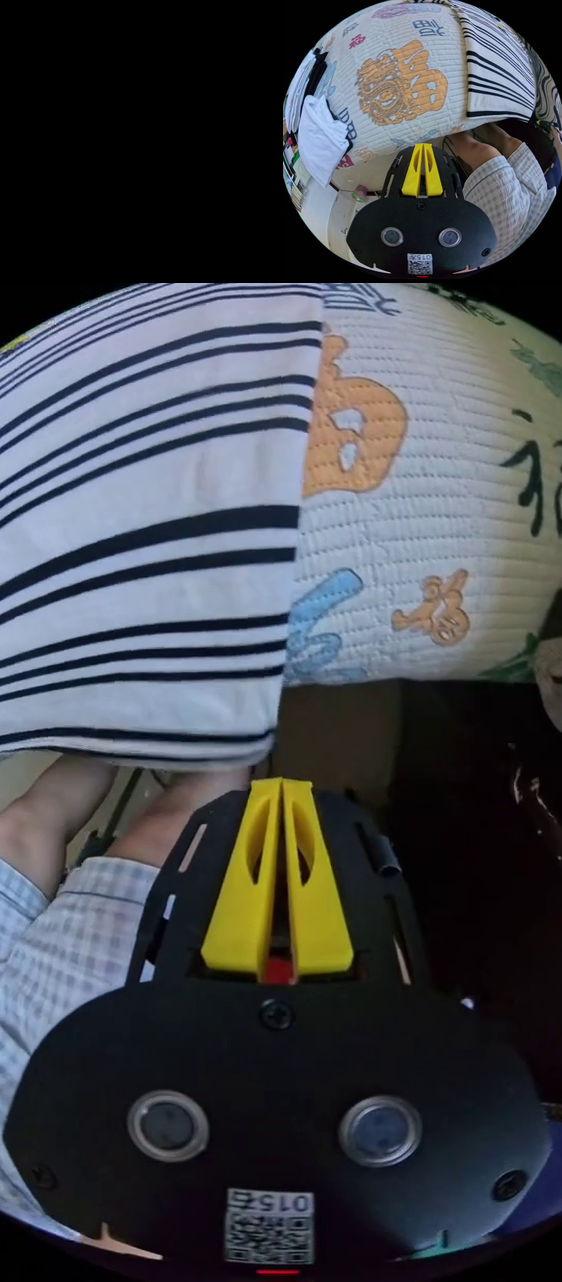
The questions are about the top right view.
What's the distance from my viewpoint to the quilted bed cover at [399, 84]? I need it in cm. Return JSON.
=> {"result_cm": 14.2}
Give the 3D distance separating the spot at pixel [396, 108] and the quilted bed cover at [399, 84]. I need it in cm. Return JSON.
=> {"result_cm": 5.3}
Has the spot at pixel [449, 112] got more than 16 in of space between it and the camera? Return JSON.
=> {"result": false}
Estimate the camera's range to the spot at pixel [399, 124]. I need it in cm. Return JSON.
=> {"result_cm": 18.3}
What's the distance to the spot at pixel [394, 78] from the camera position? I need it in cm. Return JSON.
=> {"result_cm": 13.4}
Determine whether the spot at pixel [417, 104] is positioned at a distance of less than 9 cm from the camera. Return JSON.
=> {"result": false}
